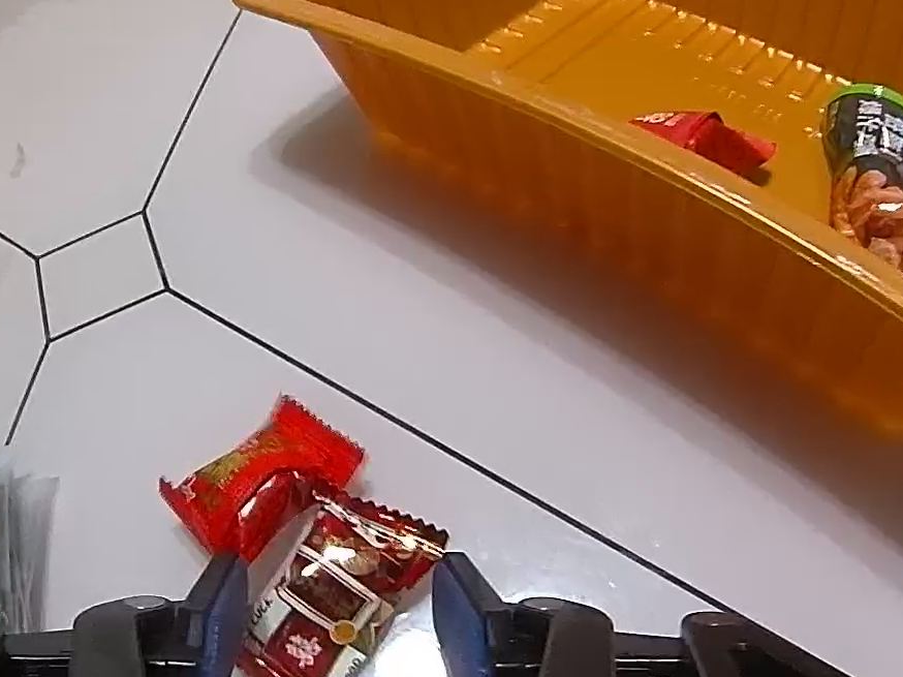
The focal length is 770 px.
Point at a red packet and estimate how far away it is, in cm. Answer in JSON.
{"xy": [249, 492], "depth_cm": 18.3}
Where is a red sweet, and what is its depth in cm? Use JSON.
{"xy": [703, 133], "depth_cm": 21.3}
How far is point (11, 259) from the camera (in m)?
0.281
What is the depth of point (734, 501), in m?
0.180
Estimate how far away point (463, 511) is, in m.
0.193
